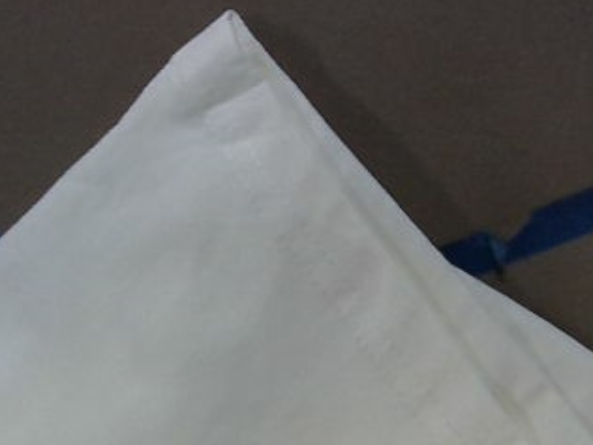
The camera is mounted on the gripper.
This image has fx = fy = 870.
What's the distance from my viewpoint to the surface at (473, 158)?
20.8 cm.

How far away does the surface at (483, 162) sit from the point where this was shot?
20.8 cm.

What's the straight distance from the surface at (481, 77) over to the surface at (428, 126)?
1.7 cm.

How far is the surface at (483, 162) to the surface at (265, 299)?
6.2 cm.

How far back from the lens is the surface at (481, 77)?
20.6 cm.

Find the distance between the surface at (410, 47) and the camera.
20.9 cm.

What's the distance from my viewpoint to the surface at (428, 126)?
21.0 cm.

